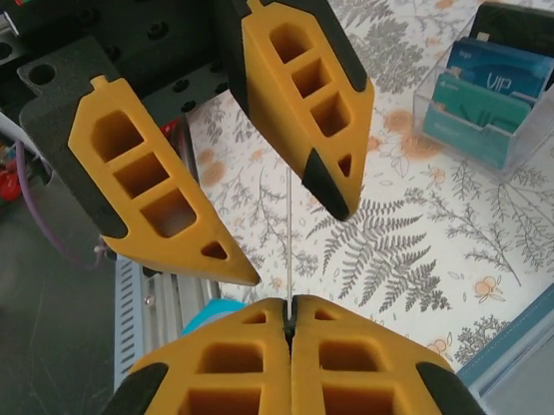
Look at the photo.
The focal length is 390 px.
[INFO] the card at (x=503, y=70) camera range: 33.0 cm
[INFO] the card at (x=503, y=70) longest dimension: 8.7 cm
[INFO] width (the card at (x=503, y=70)): 3.7 cm
